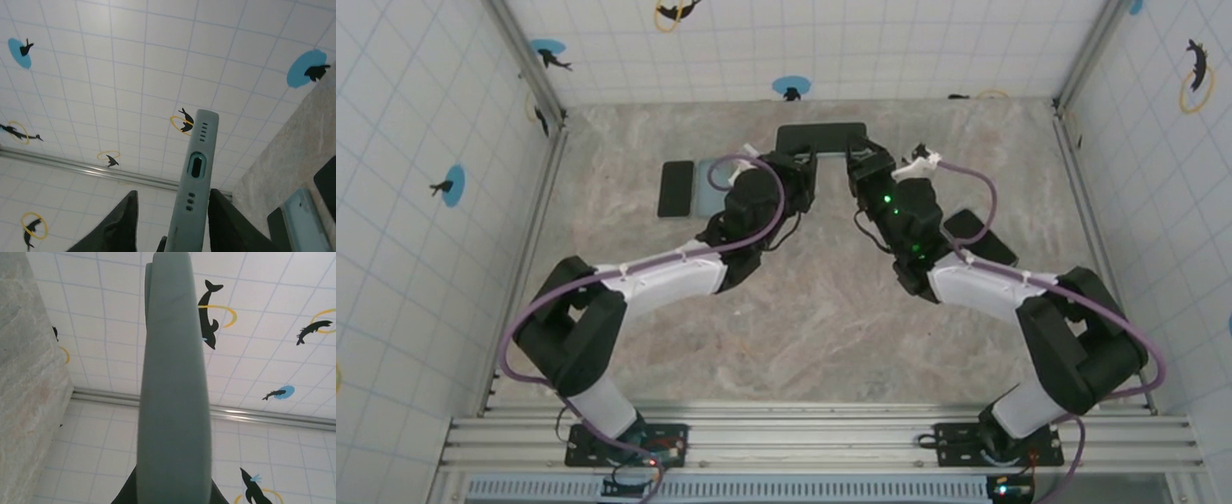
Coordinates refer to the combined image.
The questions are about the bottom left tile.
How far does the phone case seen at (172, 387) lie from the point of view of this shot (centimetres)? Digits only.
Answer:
5.0
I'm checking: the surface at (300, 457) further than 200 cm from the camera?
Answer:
no
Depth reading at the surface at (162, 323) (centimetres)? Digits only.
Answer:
6.0
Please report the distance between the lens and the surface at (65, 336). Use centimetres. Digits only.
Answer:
59.4
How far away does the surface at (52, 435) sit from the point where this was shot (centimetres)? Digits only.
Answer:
61.2
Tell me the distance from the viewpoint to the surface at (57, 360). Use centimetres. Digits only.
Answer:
58.4
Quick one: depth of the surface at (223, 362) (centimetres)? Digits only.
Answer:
62.3
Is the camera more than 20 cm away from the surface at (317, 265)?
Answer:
yes
